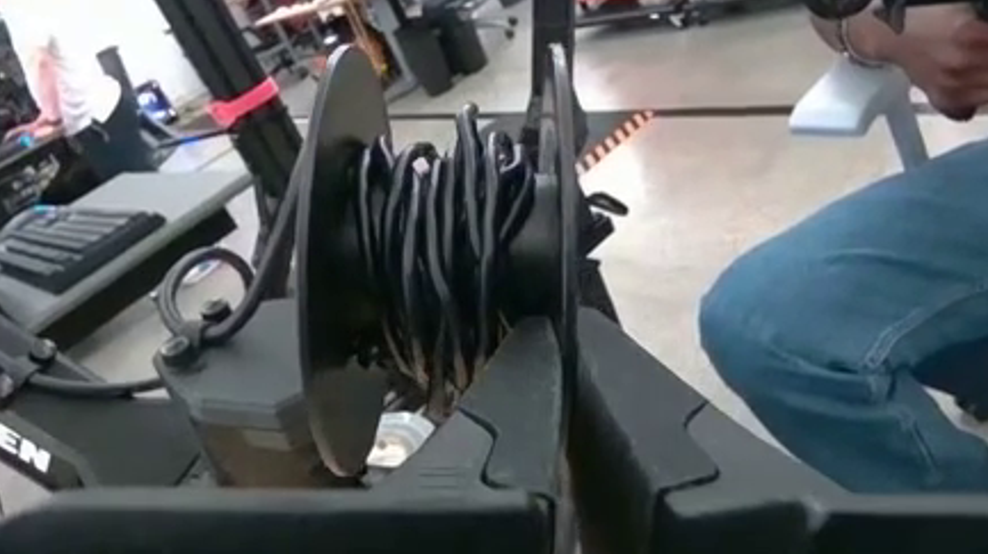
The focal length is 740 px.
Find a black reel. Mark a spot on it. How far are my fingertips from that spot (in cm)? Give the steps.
Where the fingertips would meet: at (565, 345), depth ≈ 11.0 cm
Black reel: at (436, 233), depth ≈ 12.0 cm
Ahead = object depth − fingertip depth = 12.0 − 11.0 = 1.0 cm
Right of the fingertips ≈ -2.0 cm
Down from the fingertips ≈ -1.6 cm
Distance = √(ahead² + right² + down²) = √(1.0² + (-2.0)² + (-1.6)²) = 2.7 cm
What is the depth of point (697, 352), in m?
1.710
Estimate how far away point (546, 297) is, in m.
0.113
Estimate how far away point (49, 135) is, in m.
3.058
